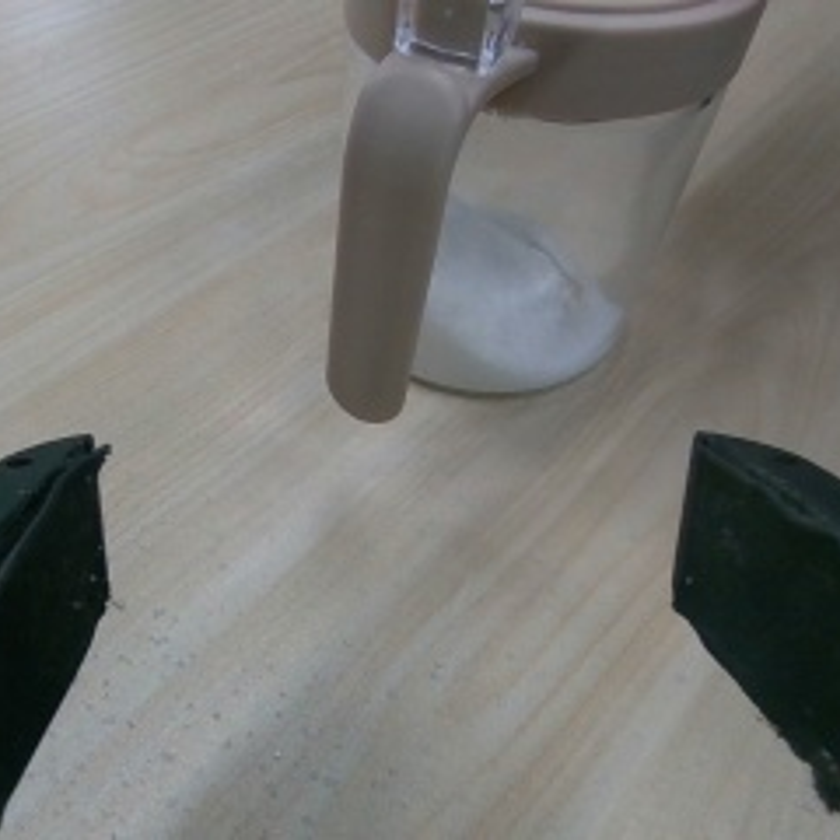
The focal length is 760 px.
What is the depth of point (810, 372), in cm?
20.1
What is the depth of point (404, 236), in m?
0.123
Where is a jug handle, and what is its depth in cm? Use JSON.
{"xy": [421, 96], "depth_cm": 11.3}
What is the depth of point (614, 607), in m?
0.156
